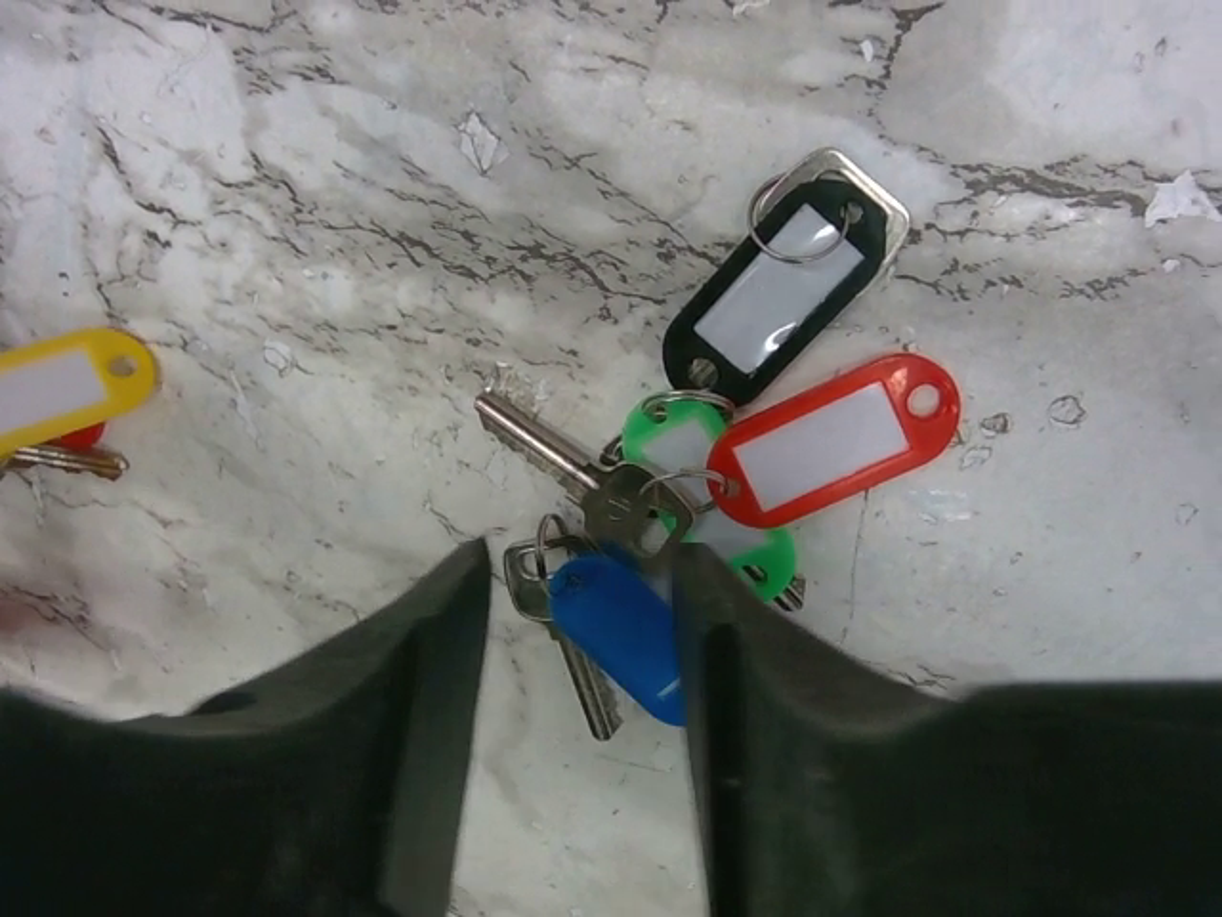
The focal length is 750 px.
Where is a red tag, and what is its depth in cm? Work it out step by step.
Position in the image: (871, 425)
Edge pixels: (712, 495), (955, 387)
Size in the image = sqrt((955 - 712)^2 + (495 - 387)^2) = 266 px
Actual size ≈ 4.9 cm
Depth = focal length * actual size / size in the image = 750 * 4.9 / 266 = 13.8 cm
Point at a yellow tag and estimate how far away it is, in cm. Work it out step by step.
Position in the image: (65, 383)
Edge pixels: (57, 338), (83, 426)
Size in the image = sqrt((83 - 57)^2 + (426 - 338)^2) = 92 px
Actual size ≈ 2.1 cm
Depth = focal length * actual size / size in the image = 750 * 2.1 / 92 = 17.1 cm
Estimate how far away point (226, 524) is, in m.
0.19
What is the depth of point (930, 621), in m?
0.15
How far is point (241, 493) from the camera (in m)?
0.19
